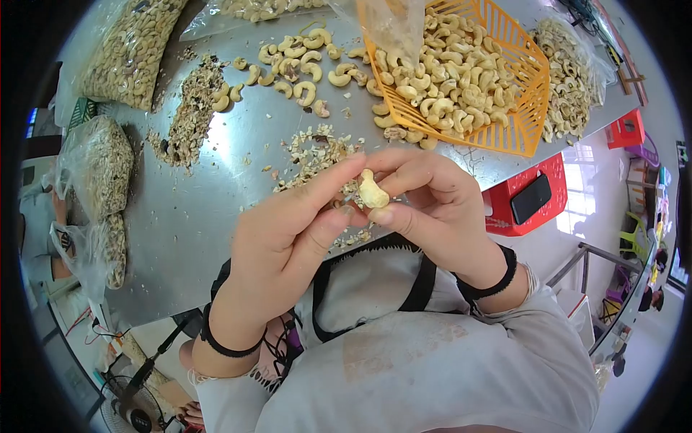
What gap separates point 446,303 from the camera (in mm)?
288

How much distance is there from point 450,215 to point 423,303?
0.18m

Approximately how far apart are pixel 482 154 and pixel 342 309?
0.27m

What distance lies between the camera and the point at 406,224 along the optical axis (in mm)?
135

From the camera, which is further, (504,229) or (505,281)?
(504,229)

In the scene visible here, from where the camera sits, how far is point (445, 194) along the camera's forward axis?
0.428 feet

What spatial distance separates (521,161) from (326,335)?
368mm

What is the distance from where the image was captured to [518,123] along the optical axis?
19.9cm

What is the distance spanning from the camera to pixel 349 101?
0.22 meters

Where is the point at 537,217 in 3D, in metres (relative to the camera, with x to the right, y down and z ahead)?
(0.511, -0.001, 0.474)

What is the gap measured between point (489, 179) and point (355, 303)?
23.5 cm

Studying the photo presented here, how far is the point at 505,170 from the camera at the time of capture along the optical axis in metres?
0.24

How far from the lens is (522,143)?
0.18m

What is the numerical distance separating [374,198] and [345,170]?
0.02 meters

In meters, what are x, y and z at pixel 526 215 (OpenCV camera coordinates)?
(0.442, -0.005, 0.452)

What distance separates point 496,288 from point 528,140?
16.7 centimetres

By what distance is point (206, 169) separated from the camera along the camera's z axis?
23.3cm

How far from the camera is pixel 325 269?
0.36 meters

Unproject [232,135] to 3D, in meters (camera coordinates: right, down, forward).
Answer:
(-0.152, -0.101, 0.228)
